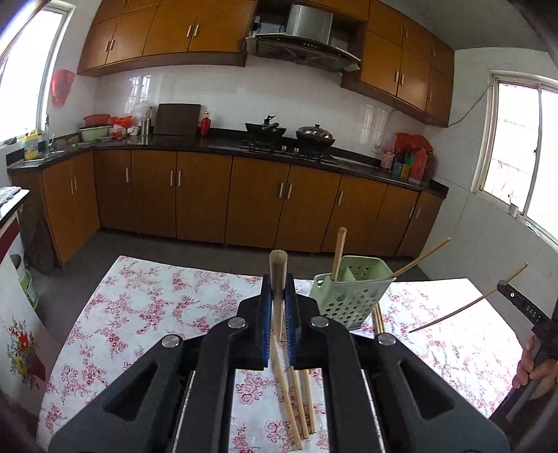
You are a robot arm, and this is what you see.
For this image, is the camera closer to the spot at pixel (319, 179) or not, when compared with the spot at pixel (382, 143)? -> yes
Find the difference in distance from the camera, the spot at pixel (345, 115) versus the spot at pixel (400, 291). Use m. -> 1.21 meters
From this vantage point, how far off is the spot at pixel (215, 79)? Use m. -> 1.46 meters
Could you check if the spot at pixel (417, 120) is closer to the camera than 4 meters? -> yes
